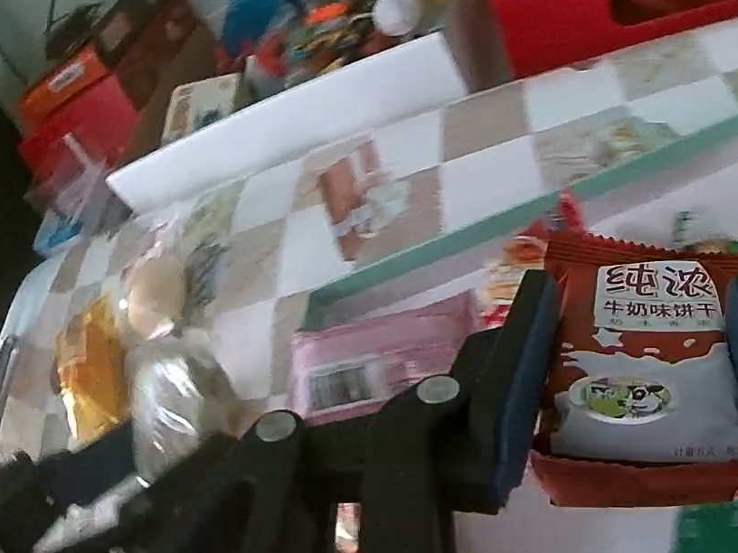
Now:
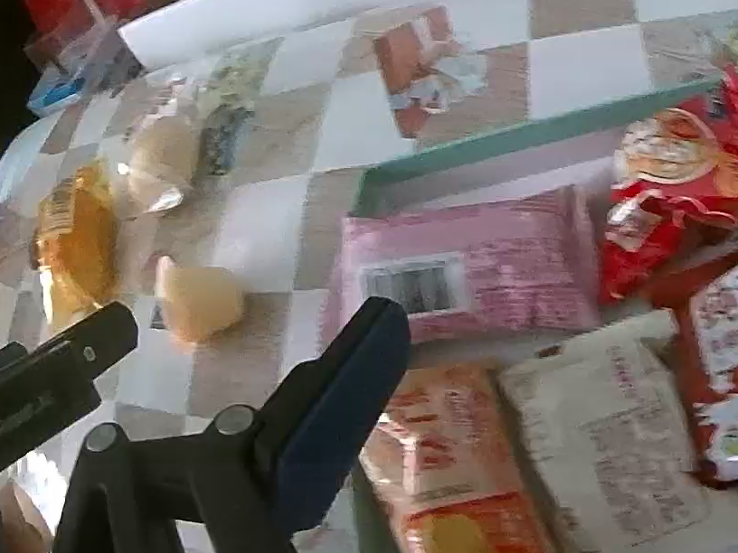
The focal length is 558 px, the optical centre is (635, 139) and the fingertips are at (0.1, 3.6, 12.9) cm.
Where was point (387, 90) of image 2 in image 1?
[330, 221]
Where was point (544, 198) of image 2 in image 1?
[444, 303]
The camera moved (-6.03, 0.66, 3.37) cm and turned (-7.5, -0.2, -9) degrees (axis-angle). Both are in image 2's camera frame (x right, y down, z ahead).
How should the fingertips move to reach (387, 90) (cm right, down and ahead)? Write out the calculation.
In image 1: (330, 221)
Lens distortion: too large to triangulate
Depth by eye ≈ 29.0 cm
Right of the camera ≈ -13.9 cm
Down from the camera ≈ -2.8 cm
From the fingertips = (right, down, depth) - fingertips = (-13.9, -2.8, 29.0) - (0.1, 3.6, 12.9) = (-14.0, -6.4, 16.1) cm
Between the fingers? no
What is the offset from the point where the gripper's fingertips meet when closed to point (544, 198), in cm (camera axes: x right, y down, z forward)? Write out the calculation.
In image 1: (444, 303)
Lens distortion: too large to triangulate
Depth by eye ≈ 20.8 cm
Right of the camera = (x - centre x) * depth / focal length = (544 - 635) * 20.8 / 558 = -3.4 cm
Down from the camera = (y - centre y) * depth / focal length = (198 - 139) * 20.8 / 558 = 2.2 cm
From the fingertips = (right, down, depth) - fingertips = (-3.4, 2.2, 20.8) - (0.1, 3.6, 12.9) = (-3.5, -1.4, 7.9) cm
Between the fingers? no
